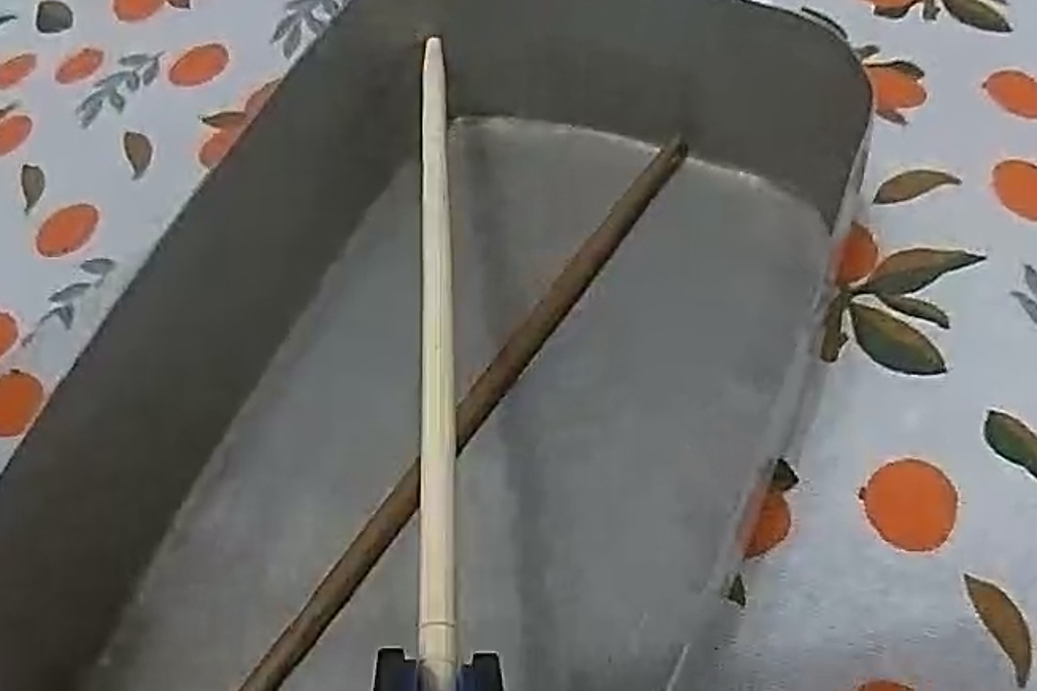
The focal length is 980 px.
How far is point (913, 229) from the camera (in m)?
0.219
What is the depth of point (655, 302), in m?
0.219
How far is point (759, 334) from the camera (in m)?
0.211
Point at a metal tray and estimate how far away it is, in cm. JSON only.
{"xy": [234, 423], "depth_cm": 22.6}
